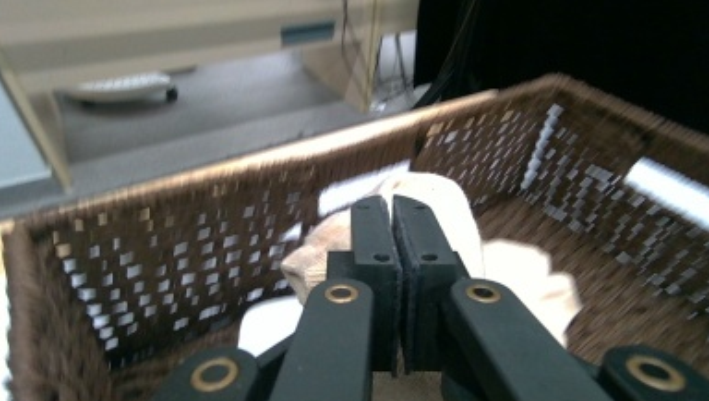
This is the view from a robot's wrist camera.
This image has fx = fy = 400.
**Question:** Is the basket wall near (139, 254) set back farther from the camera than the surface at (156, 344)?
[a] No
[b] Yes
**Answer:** [a]

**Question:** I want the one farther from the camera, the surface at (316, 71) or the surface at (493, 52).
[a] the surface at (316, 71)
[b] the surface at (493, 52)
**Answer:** [a]

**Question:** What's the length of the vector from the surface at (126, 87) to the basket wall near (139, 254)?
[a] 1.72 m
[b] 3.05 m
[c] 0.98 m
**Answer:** [a]

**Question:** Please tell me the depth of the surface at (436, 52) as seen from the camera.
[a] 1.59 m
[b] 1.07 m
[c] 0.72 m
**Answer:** [a]

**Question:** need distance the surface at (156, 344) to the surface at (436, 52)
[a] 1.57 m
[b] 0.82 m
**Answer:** [a]

